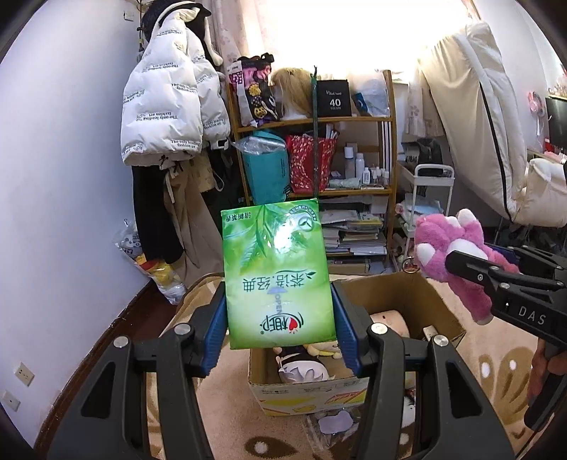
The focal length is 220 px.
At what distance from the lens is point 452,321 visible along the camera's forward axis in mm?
185

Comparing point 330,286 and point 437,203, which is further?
point 437,203

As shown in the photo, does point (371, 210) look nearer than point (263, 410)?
No

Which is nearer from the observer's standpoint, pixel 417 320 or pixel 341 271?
pixel 417 320

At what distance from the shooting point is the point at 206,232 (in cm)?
98.0

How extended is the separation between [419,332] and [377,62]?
0.974m

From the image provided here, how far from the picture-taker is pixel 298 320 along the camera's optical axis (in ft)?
0.302

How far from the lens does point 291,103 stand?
0.826 m

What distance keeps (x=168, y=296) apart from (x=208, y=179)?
0.646m

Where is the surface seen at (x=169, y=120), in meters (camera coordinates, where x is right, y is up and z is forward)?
(-0.339, 0.339, 0.546)

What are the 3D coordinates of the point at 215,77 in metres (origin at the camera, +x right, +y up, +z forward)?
(-0.255, 0.610, 0.686)

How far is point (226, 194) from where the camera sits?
1.066 m

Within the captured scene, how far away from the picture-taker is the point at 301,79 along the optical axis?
0.746 m

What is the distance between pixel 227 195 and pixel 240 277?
1017 mm

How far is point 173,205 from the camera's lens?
0.857 m

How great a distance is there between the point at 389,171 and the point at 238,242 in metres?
0.990

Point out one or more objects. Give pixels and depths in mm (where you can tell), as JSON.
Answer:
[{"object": "open cardboard box", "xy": [443, 308], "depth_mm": 207}, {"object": "beige patterned blanket", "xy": [503, 354]}, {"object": "green tissue pack", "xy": [276, 272], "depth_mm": 99}]

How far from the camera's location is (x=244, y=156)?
0.868 meters
